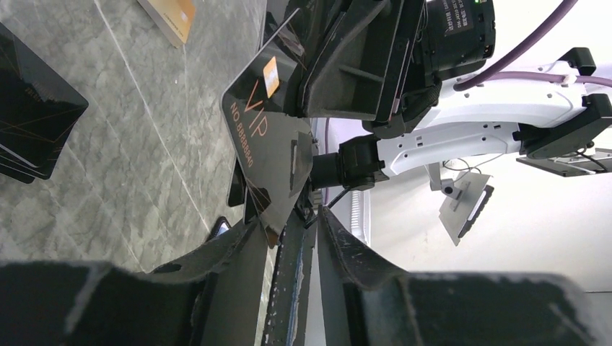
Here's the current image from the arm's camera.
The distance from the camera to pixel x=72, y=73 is 7.7 inches.
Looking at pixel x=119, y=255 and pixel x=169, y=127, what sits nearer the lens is pixel x=119, y=255.
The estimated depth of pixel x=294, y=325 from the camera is 17.2 inches.
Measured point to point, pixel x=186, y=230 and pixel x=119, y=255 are 2.7 inches apart.
